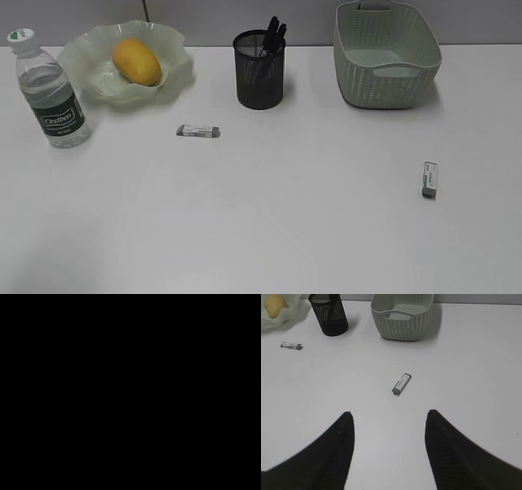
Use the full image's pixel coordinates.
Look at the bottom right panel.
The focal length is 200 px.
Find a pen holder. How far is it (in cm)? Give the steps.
Pixel: (329, 314)
Endpoints: (316, 317), (343, 309)
Apparent size = sqrt((343 - 316)^2 + (317 - 309)^2) = 28 px
True size: about 7.5 cm
Depth = focal length * true size / apparent size = 200 * 7.5 / 28 = 53.6 cm
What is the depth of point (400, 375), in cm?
45.8
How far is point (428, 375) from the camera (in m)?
0.452
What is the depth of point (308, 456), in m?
0.074
